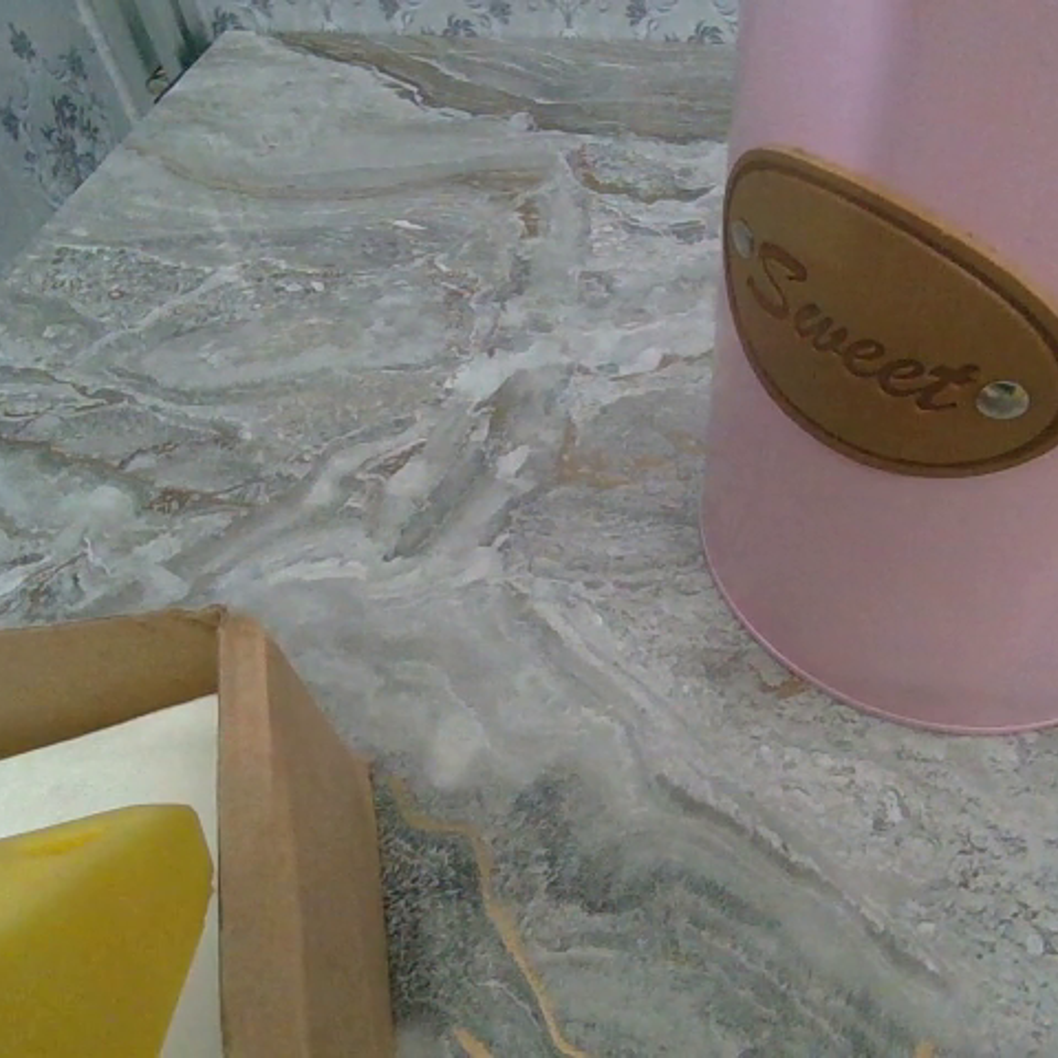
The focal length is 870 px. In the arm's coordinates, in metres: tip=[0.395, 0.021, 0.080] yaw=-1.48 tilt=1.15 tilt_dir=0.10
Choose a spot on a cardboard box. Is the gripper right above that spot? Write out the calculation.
Cardboard box: at (294, 860)
Going straight down, the gripper lands at: (639, 994)
Offset right in the image: about -0.042 m
Offset up in the image: about 0.004 m
Image right, in the arm's axes = (cos(yaw), sin(yaw)) = (cos(-1.48), sin(-1.48)) = (0.091, -0.996)
Image up, in the arm's axes = (-sin(yaw), cos(yaw)) = (0.996, 0.091)
Move = offset right * image right + offset up * image up = -0.042 * (0.091, -0.996) + 0.004 * (0.996, 0.091) = (0.000, 0.042) m
New position = tip + move = (0.395, 0.021) + (0.000, 0.042) = (0.395, 0.063) m
Length of the move = sqrt(0.000^2 + 0.042^2) = 0.042 m
Lined up (within 0.02 m)? 0.042 >= 0.02, so no
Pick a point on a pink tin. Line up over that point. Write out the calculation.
Pink tin: at (988, 353)
Going straight down, the gripper lands at: (639, 994)
Offset right in the image: about 0.042 m
Offset up in the image: about 0.048 m
Image right, in the arm's axes = (cos(yaw), sin(yaw)) = (cos(-1.48), sin(-1.48)) = (0.091, -0.996)
Image up, in the arm's axes = (-sin(yaw), cos(yaw)) = (0.996, 0.091)
Move = offset right * image right + offset up * image up = 0.042 * (0.091, -0.996) + 0.048 * (0.996, 0.091) = (0.052, -0.037) m
New position = tip + move = (0.395, 0.021) + (0.052, -0.037) = (0.447, -0.016) m
Length of the move = sqrt(0.052^2 + (-0.037)^2) = 0.064 m
Already lined up (within 0.02 m)? 0.064 >= 0.02, so no
